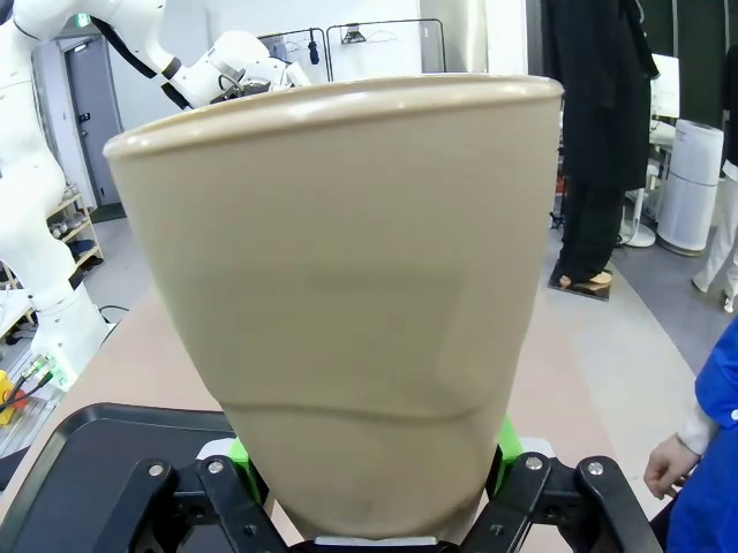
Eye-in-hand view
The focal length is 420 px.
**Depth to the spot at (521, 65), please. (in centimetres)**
Roughly 332.2 cm from the viewpoint.

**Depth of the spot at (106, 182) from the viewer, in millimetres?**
I'd say 3911 mm.

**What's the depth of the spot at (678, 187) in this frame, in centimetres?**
Estimated at 210.8 cm.

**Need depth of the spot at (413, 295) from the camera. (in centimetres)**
Estimated at 6.1 cm.

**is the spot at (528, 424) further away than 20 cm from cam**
yes

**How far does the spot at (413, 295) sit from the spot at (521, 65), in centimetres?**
About 407.8 cm apart.

